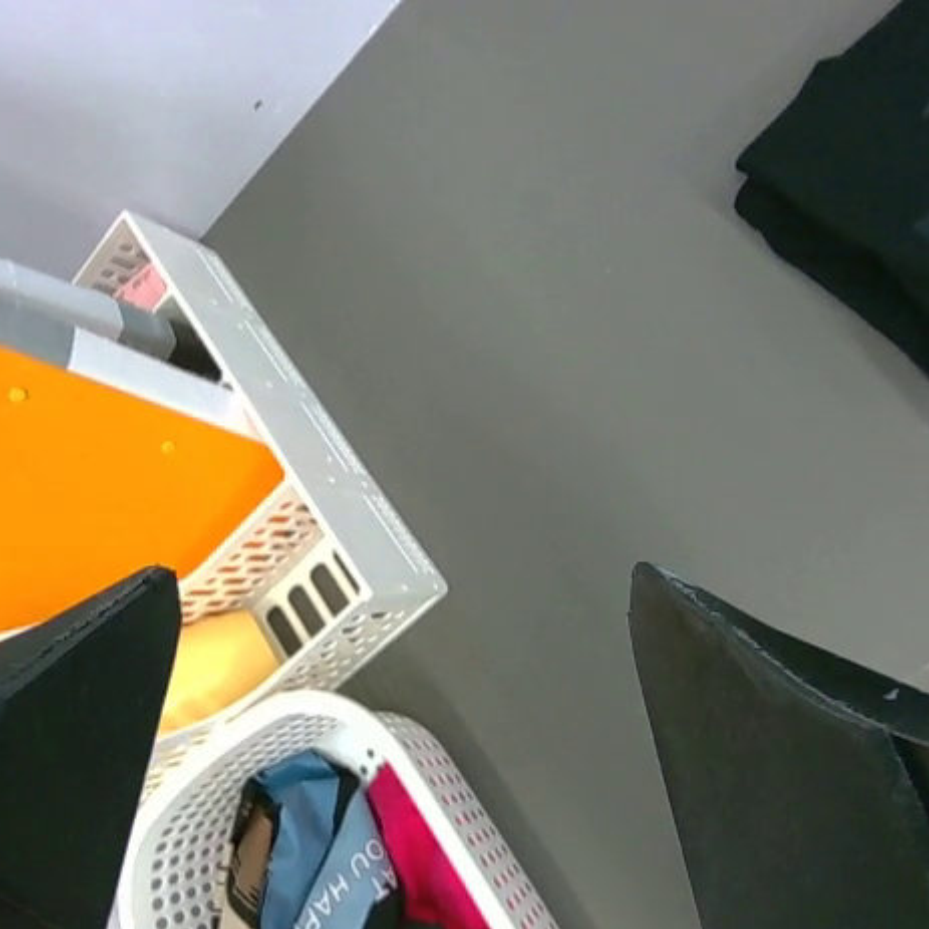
Operator: For the next grasp on the white basket at (177, 853), shift left or shift right?
Robot: left
Operator: For the next grasp on the black cloth at (887, 181), shift left or shift right?
Robot: right
Operator: How far forward must the end effector still travel before its fingertips draw level with the white basket at (177, 853)?
Robot: 5.5 cm
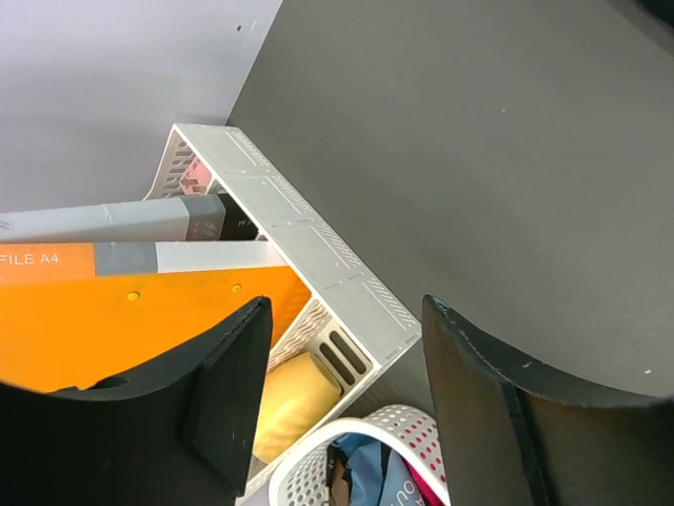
Operator: For the next grasp on the white basket at (403, 427), shift left or shift right?
Robot: right
Operator: How far forward must the end effector still travel before its fingertips draw level with the white basket at (403, 427)?
Robot: 3.8 cm
